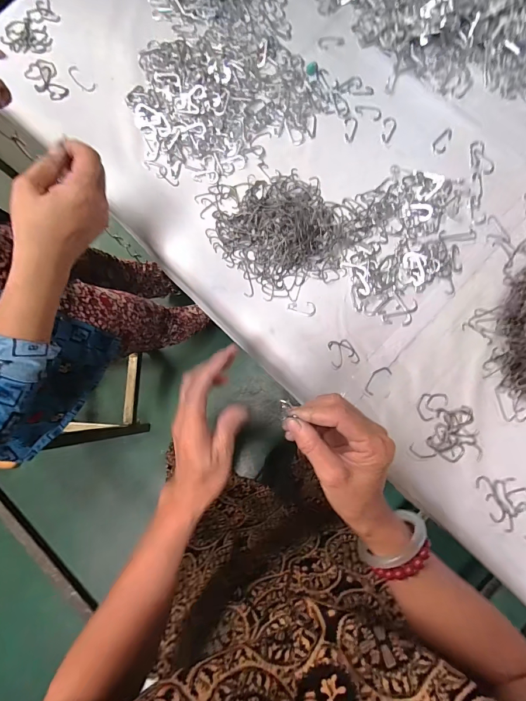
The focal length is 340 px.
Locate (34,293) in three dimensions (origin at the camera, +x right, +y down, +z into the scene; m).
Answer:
(-0.205, -0.051, 0.305)

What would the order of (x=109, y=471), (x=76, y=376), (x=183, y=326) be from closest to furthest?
1. (x=76, y=376)
2. (x=183, y=326)
3. (x=109, y=471)

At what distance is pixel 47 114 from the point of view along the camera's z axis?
486 millimetres

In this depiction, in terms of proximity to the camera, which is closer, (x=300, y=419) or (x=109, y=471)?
(x=300, y=419)

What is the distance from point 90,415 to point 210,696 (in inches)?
45.43

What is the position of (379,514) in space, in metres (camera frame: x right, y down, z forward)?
(0.094, 0.133, 0.276)

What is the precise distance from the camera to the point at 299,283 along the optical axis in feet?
1.46

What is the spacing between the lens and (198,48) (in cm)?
47.9

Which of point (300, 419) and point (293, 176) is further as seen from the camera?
point (293, 176)

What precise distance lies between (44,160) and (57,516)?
1158mm

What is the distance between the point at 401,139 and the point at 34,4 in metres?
0.58

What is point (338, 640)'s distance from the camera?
27.0 cm

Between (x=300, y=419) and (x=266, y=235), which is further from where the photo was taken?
(x=266, y=235)

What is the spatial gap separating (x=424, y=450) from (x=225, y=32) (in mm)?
625

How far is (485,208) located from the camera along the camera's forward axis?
1.436 feet

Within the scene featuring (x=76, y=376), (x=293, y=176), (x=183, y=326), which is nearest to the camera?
(x=293, y=176)

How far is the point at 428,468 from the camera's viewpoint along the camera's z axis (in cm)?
41.3

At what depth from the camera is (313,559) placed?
0.41m

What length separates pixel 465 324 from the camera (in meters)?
0.43

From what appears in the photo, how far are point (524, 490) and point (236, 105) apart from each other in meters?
0.61

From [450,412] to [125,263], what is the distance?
870 mm

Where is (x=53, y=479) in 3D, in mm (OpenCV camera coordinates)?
(-677, 417, 1103)

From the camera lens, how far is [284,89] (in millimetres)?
468
